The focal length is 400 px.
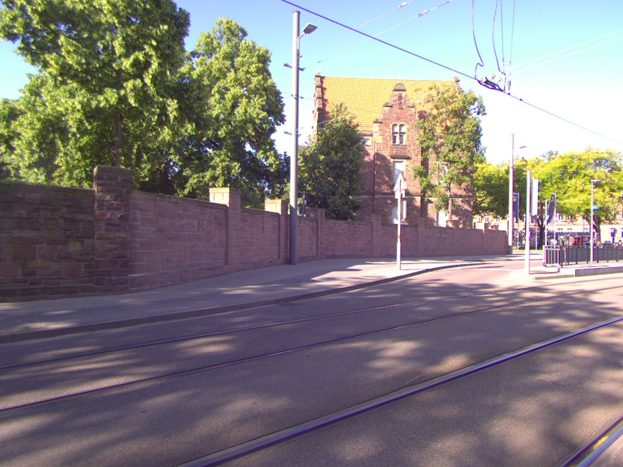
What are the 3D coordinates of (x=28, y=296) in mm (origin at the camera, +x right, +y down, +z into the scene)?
(-5775, 1232, 7848)

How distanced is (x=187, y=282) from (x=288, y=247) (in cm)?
706

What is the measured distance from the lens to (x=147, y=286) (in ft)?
30.9

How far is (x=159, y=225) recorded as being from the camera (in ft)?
32.5

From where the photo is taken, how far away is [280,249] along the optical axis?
1681cm

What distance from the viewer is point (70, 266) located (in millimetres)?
8331

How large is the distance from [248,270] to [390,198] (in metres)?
33.1

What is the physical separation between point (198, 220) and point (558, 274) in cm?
1452

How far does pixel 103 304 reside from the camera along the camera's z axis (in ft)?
24.6

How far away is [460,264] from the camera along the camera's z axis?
20.7m

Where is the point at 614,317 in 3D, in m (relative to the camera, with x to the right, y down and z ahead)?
(5.78, 1.55, 7.78)

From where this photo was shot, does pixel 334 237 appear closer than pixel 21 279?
No

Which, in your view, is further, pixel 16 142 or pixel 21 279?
pixel 16 142

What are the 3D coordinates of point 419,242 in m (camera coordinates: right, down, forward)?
(7.48, 0.60, 27.86)

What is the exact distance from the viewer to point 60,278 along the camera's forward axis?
8236 millimetres

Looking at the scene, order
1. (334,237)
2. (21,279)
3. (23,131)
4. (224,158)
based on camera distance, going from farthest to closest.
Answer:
(224,158)
(334,237)
(23,131)
(21,279)

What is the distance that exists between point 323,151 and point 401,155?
19.9 meters

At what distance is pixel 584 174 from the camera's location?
162ft

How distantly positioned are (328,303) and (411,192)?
122 ft

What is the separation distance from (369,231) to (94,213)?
58.8ft

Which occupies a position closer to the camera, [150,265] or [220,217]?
[150,265]

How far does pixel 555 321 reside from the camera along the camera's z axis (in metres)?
7.25

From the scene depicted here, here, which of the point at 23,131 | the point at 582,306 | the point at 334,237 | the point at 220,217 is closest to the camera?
the point at 582,306
